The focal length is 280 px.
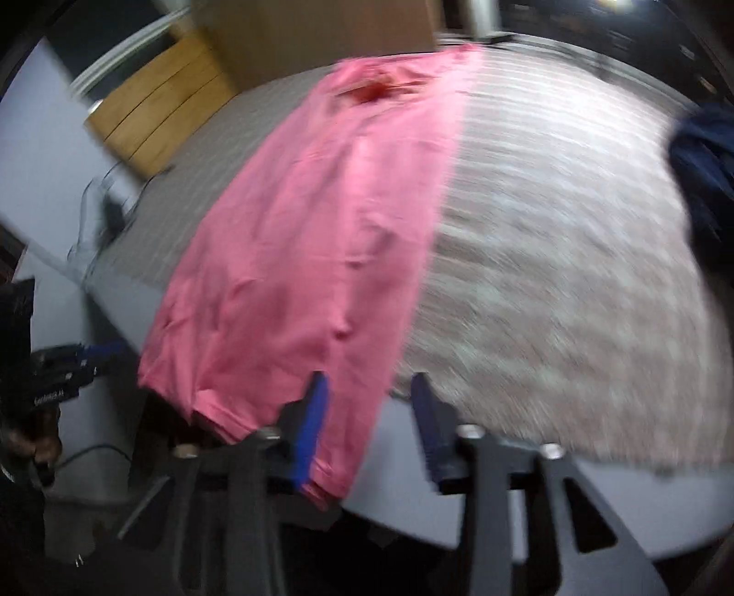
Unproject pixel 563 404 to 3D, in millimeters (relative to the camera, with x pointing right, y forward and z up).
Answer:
(101, 113, -50)

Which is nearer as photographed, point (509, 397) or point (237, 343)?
point (509, 397)

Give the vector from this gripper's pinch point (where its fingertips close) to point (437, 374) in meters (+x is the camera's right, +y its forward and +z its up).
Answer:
(0.035, 0.011, 0.002)

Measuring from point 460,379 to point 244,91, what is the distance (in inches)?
32.29

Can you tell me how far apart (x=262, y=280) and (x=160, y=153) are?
1.779 feet

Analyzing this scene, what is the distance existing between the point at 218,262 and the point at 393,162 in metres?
0.172

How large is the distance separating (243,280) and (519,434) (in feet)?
0.679

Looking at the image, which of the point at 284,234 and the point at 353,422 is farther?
the point at 284,234

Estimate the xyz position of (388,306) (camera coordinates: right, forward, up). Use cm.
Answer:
(1.2, 16.1, 0.0)

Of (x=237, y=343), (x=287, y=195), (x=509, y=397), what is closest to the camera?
(x=509, y=397)

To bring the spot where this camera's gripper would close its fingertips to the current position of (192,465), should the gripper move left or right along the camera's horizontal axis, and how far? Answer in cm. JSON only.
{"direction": "left", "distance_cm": 5.2}

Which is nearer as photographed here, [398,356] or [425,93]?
[398,356]

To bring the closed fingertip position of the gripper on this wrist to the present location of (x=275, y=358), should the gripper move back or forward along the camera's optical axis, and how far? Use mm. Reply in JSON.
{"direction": "forward", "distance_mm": 31}

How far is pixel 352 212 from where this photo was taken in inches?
7.86

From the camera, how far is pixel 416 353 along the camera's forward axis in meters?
0.148

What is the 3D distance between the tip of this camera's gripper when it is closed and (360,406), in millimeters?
19

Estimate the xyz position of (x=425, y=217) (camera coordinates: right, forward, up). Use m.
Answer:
(0.040, 0.183, 0.061)

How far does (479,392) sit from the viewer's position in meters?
0.130

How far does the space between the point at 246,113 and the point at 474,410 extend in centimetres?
59.7

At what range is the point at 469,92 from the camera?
25.2cm

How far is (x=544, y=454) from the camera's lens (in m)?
0.063

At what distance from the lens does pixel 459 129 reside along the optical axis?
22.2 centimetres

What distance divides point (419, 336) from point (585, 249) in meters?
0.128

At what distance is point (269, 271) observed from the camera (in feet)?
0.641

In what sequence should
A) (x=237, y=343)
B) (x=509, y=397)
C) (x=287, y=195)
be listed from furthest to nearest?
(x=287, y=195), (x=237, y=343), (x=509, y=397)

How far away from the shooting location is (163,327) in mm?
205

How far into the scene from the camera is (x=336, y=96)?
0.303 m
